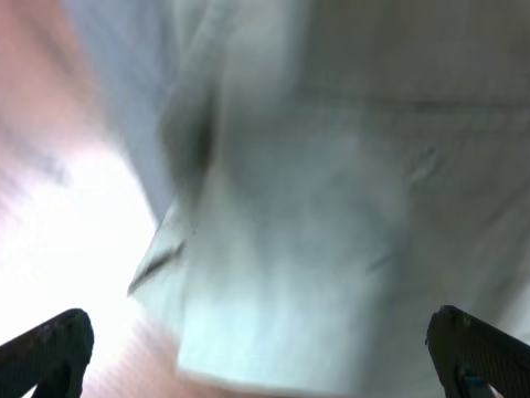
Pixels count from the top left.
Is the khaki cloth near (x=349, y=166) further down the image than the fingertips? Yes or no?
No.
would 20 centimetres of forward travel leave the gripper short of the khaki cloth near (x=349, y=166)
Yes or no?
No.
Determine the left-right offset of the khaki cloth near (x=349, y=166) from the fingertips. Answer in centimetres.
Right by 3.7 centimetres.
